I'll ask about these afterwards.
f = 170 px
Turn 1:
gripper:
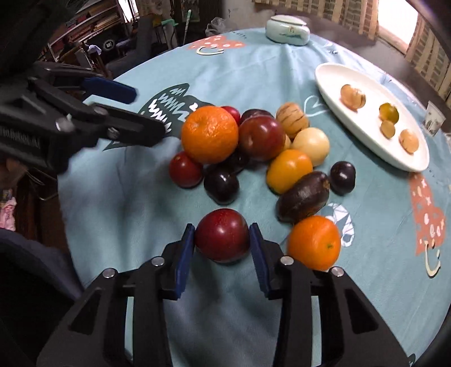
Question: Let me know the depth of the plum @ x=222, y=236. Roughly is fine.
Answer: 10 cm.

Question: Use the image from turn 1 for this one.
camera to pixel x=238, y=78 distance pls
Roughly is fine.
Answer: 25 cm.

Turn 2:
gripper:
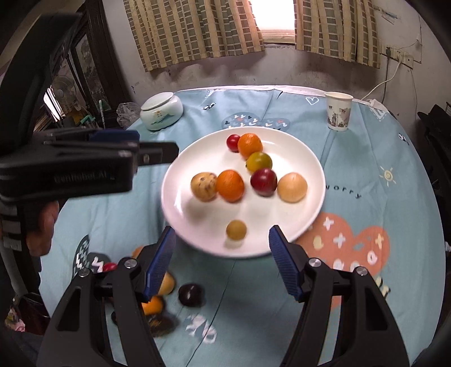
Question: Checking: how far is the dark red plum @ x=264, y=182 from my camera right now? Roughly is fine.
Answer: 23 cm.

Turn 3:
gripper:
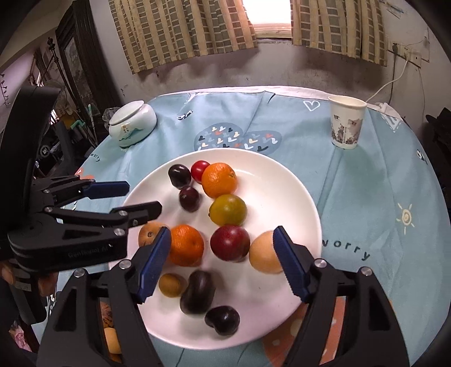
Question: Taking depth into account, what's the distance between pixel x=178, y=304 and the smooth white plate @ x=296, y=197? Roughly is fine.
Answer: 18 cm.

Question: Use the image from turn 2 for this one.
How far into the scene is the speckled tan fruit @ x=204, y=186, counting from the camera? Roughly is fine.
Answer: 25 cm.

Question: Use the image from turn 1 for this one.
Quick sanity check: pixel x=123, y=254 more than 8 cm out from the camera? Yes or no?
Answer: Yes.

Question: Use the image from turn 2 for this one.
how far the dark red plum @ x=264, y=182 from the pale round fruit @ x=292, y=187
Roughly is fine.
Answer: 4 cm.

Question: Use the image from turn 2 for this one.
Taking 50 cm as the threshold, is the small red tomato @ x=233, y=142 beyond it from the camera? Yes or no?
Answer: No.

